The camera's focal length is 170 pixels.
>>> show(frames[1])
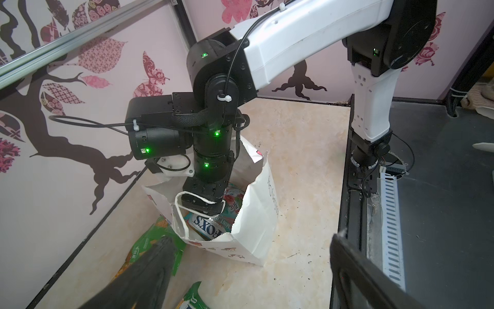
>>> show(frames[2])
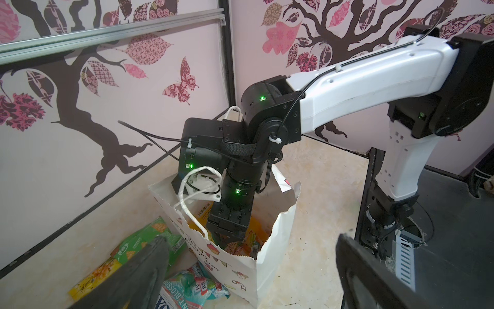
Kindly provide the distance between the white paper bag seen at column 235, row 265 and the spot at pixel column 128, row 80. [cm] It comes to 62.1 cm.
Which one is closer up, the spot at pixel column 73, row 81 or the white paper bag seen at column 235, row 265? It looks like the white paper bag seen at column 235, row 265 is nearer.
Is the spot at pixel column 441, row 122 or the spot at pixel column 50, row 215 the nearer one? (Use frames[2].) The spot at pixel column 441, row 122, it seems.
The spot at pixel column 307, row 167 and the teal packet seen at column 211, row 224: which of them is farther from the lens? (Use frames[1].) The spot at pixel column 307, row 167.
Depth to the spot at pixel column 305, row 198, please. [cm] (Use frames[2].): Maybe 56.1 cm.
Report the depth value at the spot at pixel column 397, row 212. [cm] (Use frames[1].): 43.0 cm from the camera.
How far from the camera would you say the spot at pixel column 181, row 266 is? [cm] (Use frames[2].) I'd say 43.0 cm.
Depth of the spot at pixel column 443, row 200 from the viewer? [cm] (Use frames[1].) The spot at pixel column 443, row 200 sits about 42.7 cm away.
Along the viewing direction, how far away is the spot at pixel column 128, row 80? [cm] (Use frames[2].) Depth: 56.7 cm.
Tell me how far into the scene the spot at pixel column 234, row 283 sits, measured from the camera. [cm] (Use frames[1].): About 41.2 cm.
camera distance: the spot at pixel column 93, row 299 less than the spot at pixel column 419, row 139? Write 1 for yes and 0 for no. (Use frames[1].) 1
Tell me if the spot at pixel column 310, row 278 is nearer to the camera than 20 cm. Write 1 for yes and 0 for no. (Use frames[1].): 0
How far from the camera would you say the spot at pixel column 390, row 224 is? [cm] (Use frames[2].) 45.7 cm, roughly.
